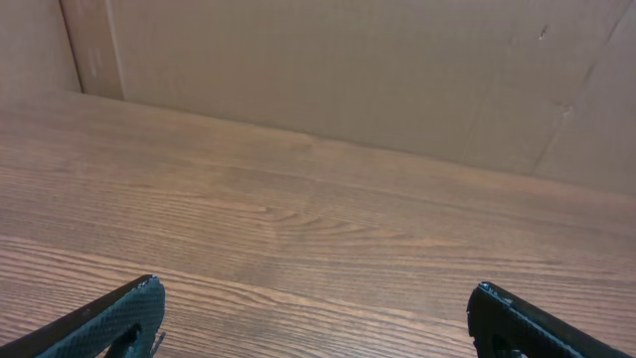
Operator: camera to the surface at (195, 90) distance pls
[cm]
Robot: 61.6 centimetres.
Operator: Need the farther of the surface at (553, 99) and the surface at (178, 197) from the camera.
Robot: The surface at (553, 99).
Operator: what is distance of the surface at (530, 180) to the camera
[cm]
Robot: 60.3 centimetres.
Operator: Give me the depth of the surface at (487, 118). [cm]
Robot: 57.6 centimetres.
